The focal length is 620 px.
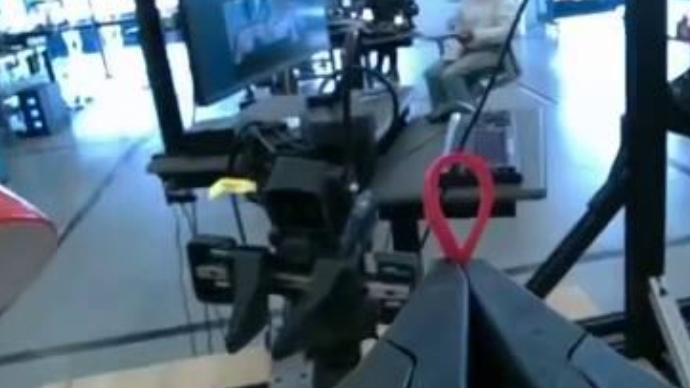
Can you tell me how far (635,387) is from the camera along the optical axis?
6.1 cm

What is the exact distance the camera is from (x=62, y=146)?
5.458 metres

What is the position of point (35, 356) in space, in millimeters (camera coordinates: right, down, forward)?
(-1245, 655, 2633)

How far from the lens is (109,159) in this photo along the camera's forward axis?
5085 mm

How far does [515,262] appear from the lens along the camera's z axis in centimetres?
256.0

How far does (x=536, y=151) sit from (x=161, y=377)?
792 millimetres

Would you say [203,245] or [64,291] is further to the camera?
[64,291]

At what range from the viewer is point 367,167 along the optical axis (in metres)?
0.525

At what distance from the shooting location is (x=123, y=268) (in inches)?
128.79

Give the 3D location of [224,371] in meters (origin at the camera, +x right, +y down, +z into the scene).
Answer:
(-0.150, 0.224, 0.806)

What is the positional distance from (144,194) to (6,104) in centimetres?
199.5

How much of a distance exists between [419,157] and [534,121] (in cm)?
30.1

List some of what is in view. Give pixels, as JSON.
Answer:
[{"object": "red rubber band", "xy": [455, 203]}]

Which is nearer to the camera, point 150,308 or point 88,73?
point 150,308

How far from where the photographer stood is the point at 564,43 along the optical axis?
5063 millimetres

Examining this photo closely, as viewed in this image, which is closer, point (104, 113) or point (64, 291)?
point (64, 291)

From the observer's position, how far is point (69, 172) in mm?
4910

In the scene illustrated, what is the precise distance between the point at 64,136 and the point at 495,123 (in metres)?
5.079
